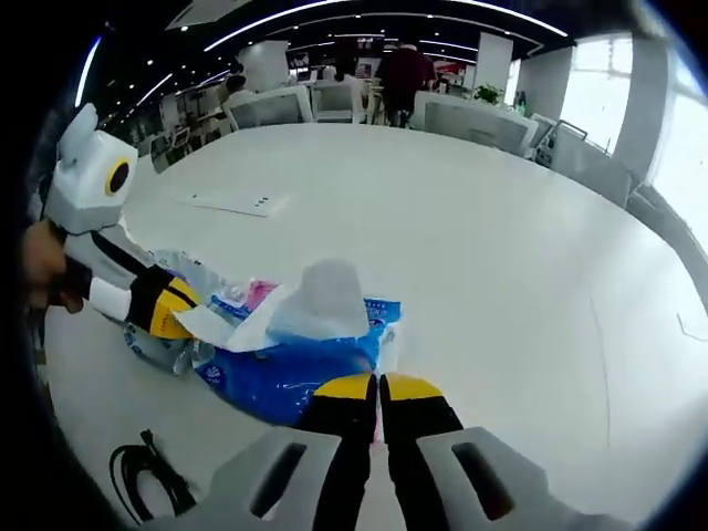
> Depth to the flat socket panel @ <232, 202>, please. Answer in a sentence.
I'd estimate 34.7 cm.
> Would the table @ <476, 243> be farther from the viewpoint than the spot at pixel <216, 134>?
no
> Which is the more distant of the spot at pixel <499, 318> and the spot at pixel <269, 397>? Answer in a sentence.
The farther one is the spot at pixel <499, 318>.
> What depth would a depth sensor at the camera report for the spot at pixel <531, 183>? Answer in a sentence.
I'd estimate 48.0 cm.
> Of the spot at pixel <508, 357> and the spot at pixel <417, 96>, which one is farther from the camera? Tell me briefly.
The spot at pixel <417, 96>, by depth.
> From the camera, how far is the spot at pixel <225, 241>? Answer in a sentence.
Its depth is about 27.6 cm.
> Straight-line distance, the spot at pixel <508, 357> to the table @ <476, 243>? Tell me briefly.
~15.8 cm
